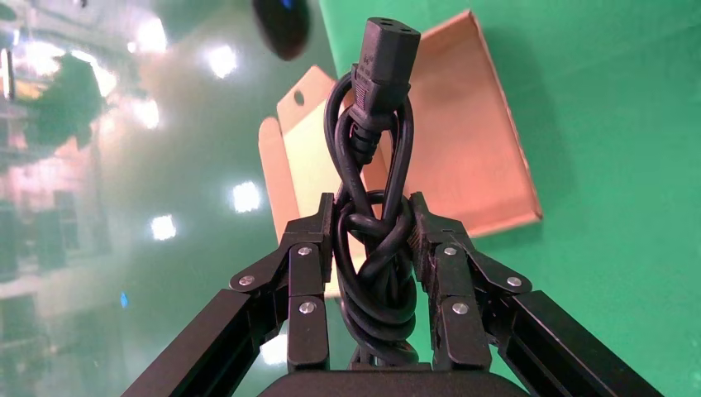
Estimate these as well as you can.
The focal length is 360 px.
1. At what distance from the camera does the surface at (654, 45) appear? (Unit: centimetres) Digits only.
34.4
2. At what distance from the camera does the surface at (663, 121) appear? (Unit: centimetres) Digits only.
33.9
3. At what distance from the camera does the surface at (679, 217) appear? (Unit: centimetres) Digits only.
33.2
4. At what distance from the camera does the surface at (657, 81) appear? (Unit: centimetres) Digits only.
34.2
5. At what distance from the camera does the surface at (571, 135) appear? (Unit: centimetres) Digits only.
37.6
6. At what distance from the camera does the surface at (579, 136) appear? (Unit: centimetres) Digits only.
37.2
